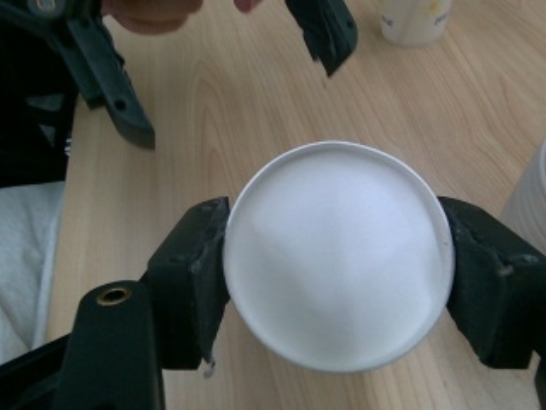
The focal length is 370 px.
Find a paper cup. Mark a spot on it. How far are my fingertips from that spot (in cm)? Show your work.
Where the fingertips would meet: at (330, 226), depth ≈ 11.2 cm
Paper cup: at (338, 243), depth ≈ 7.5 cm
Forward = object depth − fingertip depth = 7.5 − 11.2 = -3.7 cm
Right of the fingertips ≈ -0.1 cm
Down from the fingertips ≈ 0.1 cm
Straight-line distance = √(forward² + right² + down²) = √((-3.7)² + (-0.1)² + 0.1²) = 3.7 cm
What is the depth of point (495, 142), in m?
0.25
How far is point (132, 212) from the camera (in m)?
0.27
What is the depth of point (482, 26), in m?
0.31
